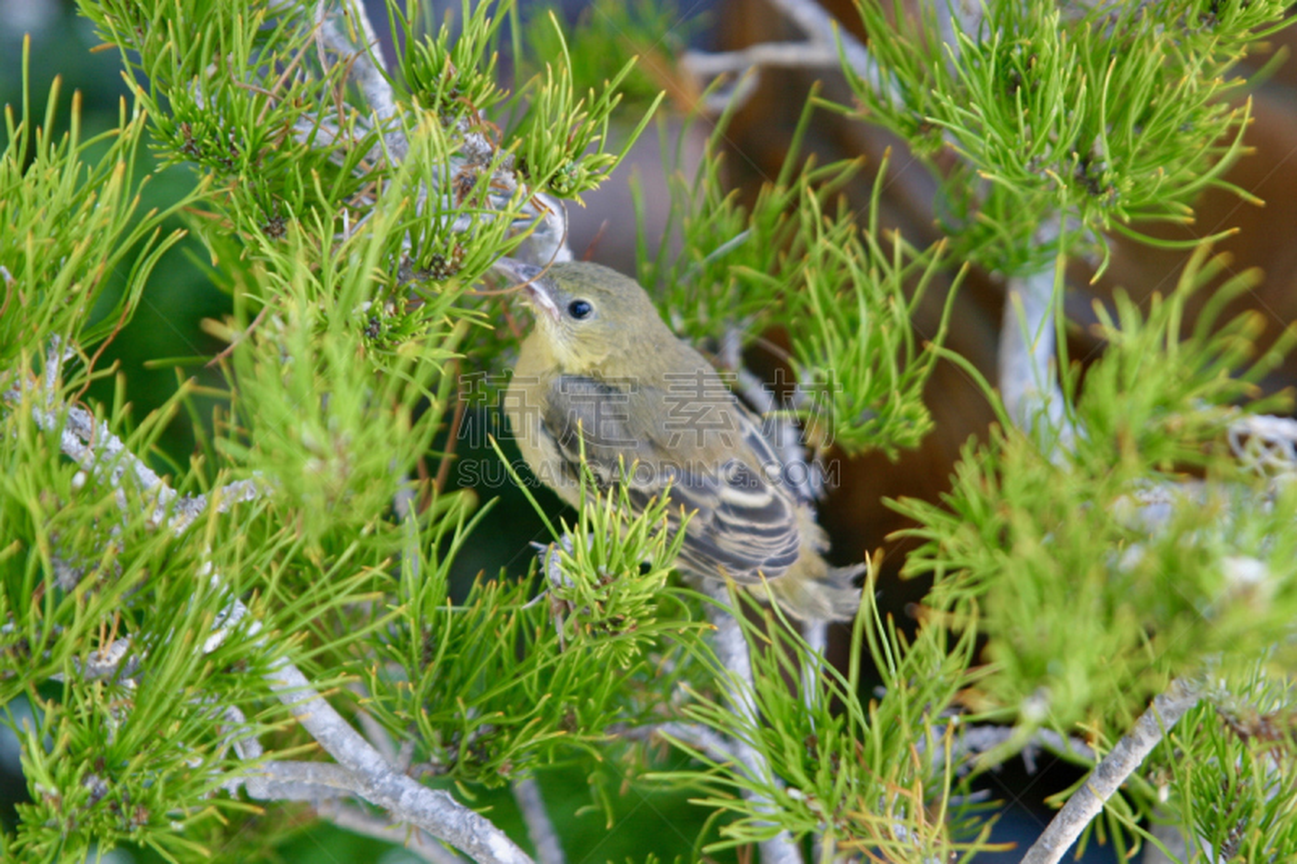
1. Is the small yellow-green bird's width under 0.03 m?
no
